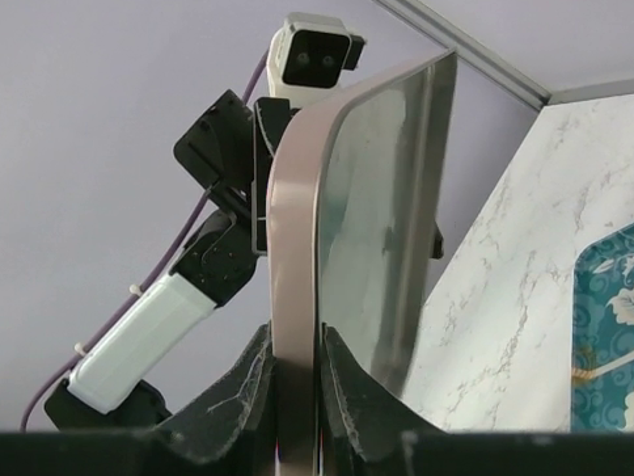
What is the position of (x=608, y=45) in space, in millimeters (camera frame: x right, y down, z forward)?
(355, -234, 639)

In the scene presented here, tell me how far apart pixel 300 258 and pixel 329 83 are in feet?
0.928

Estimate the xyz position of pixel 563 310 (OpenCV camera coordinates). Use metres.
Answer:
(0.274, 0.080, 0.567)

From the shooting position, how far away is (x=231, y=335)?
90.1cm

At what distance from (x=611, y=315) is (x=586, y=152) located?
0.266 m

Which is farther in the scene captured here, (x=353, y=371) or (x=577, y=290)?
(x=577, y=290)

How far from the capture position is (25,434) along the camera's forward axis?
0.110 ft

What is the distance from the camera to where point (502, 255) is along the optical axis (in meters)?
0.733

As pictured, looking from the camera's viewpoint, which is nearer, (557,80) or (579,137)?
(579,137)

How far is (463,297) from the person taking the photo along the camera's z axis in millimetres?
770

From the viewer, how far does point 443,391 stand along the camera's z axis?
691 mm

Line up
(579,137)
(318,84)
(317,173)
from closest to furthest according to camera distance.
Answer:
(317,173) → (318,84) → (579,137)

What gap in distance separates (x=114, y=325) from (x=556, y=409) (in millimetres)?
435

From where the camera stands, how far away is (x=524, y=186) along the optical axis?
2.537 ft

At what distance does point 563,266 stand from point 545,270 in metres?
0.029

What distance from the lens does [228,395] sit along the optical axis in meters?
0.092

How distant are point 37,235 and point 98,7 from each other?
0.367 meters

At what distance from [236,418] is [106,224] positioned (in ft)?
2.702

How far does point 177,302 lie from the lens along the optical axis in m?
0.446

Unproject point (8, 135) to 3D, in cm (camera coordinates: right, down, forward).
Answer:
(-47.8, -15.8, 78.6)

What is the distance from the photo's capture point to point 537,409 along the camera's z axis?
525 millimetres

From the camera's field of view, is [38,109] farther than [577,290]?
Yes

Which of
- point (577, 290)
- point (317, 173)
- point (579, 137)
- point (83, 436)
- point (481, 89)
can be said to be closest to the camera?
point (83, 436)
